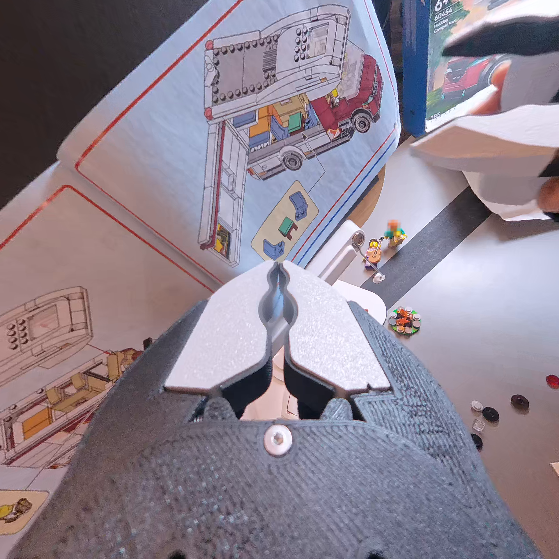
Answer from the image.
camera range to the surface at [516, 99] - 14 cm.
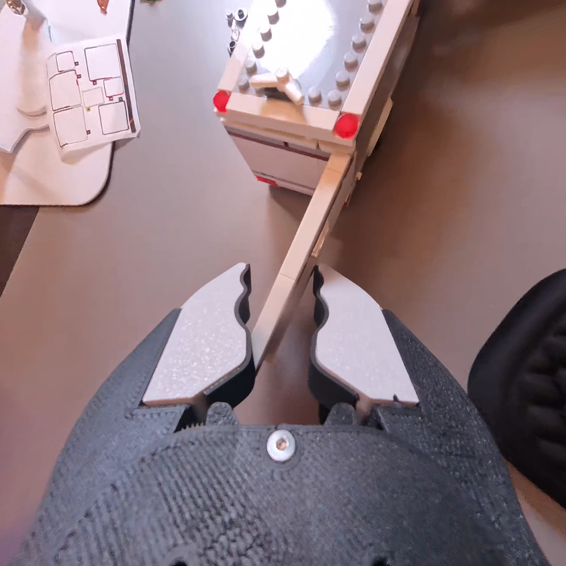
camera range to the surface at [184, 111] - 20 cm.
